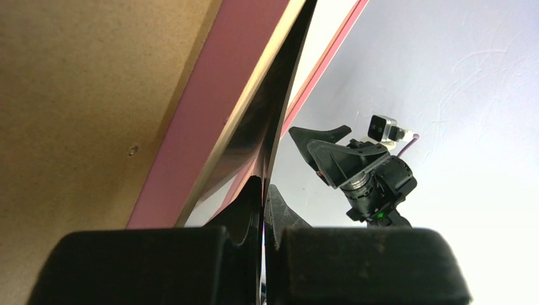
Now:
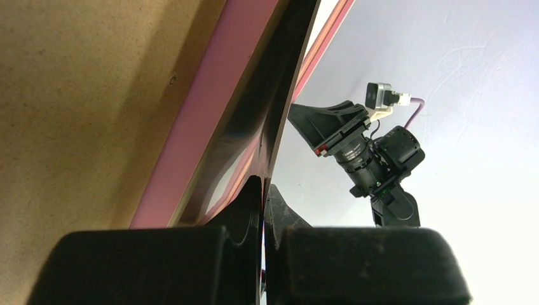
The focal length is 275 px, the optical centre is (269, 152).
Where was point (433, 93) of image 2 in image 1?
[447, 98]
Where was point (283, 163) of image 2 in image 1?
[288, 167]
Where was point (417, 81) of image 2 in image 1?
[430, 85]
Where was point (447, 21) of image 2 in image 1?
[466, 23]
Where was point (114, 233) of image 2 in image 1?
on the gripper
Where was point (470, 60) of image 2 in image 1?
[488, 64]
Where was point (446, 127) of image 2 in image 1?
[459, 134]
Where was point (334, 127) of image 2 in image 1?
moved
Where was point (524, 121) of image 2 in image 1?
out of view
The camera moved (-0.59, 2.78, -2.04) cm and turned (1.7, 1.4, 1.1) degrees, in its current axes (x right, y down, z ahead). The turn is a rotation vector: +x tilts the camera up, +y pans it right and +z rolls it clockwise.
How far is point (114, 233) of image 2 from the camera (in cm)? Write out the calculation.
Same point in image 1: it moves with the camera, so can't triangulate
Estimated depth: about 3.4 cm
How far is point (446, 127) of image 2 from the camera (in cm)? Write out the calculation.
Same point in image 1: (459, 134)
Lens distortion: small
Without the rotation = (459, 134) rotated by (-1.7, -1.4, -1.1) degrees = (449, 139)
Disparity in y = 139 - 127 = 12 px
Pixels from centre = 139 - 152 = -13 px
Depth = (focal length * move down - pixels from centre * move ahead) / disparity = (275 * 2.78 - (-13) * (-2.04)) / 12 = (764.5 - 26.52) / 12 = 737.98 / 12 = 61.5 cm
